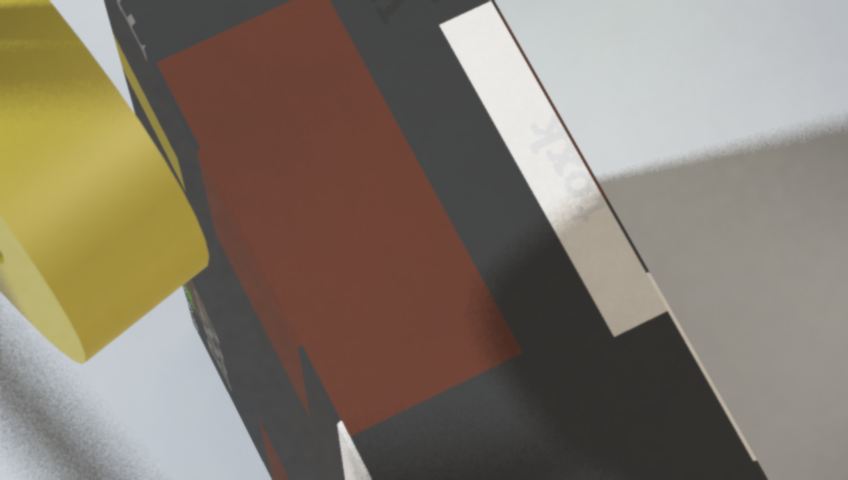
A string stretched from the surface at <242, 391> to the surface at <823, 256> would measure 158 mm.
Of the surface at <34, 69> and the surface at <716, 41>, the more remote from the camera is the surface at <716, 41>.
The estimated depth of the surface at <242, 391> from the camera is 633 mm.
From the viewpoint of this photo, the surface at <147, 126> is 551 mm away.
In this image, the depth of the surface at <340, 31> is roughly 485 mm.
